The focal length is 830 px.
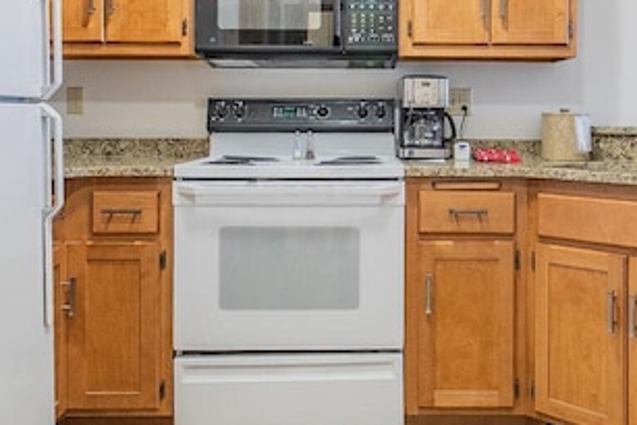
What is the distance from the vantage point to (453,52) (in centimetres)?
298

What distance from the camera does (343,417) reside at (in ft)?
9.06

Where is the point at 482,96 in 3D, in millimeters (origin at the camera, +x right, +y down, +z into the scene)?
(662, -470, 3268)

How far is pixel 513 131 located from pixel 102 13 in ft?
5.30

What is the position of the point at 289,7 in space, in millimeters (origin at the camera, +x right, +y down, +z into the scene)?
(-100, -743, 2998)

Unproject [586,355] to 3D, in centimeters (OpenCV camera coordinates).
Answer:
(84, 45, 251)

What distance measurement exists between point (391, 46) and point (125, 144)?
1.16 meters

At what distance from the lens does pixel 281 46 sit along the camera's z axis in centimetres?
301

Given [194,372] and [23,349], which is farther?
[194,372]

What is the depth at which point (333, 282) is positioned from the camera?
276 cm

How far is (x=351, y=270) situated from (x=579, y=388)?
0.83 m

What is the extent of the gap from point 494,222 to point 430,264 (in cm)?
26

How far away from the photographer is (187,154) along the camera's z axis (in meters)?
3.38

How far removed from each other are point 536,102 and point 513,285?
0.89m

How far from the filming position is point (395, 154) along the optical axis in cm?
322

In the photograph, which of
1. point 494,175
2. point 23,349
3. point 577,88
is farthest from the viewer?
point 577,88

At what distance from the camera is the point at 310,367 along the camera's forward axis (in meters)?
2.78

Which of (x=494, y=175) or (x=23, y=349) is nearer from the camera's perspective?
(x=23, y=349)

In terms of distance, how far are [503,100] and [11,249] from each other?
6.52 feet

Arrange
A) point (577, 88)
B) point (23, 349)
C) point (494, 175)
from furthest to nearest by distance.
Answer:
point (577, 88), point (494, 175), point (23, 349)

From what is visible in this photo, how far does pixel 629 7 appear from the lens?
3188 mm

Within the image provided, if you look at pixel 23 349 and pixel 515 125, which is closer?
pixel 23 349

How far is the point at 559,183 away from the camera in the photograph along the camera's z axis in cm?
259
